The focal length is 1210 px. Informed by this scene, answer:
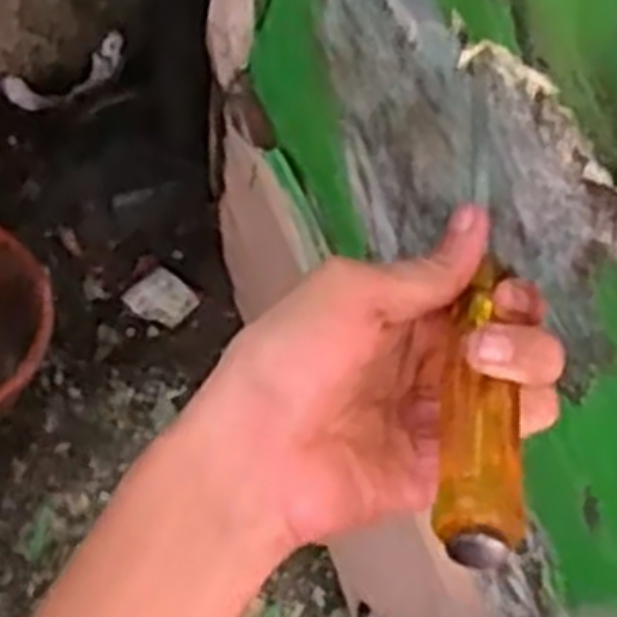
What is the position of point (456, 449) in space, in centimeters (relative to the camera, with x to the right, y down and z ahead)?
(4.3, 4.1, 35.7)

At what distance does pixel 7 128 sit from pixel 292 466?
1.44 metres

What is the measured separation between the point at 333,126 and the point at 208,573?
0.37 m

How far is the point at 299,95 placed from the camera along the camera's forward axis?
73.4 cm

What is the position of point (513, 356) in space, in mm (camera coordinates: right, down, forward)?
(61, 15, 369)

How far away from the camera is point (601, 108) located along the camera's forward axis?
452 mm

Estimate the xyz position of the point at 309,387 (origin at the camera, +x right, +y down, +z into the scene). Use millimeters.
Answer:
(0, 24, 367)

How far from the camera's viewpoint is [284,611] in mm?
1469

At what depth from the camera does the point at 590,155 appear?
46.2cm

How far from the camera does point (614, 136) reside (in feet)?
1.48

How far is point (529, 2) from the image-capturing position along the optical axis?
1.520ft

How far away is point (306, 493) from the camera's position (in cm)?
37.1

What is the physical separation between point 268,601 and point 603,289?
3.537ft

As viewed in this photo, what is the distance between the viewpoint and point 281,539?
1.220 ft

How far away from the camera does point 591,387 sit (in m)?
0.51

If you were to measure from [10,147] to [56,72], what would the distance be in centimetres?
12.8

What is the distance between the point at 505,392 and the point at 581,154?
0.432 ft

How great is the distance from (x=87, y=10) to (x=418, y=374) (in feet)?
4.42
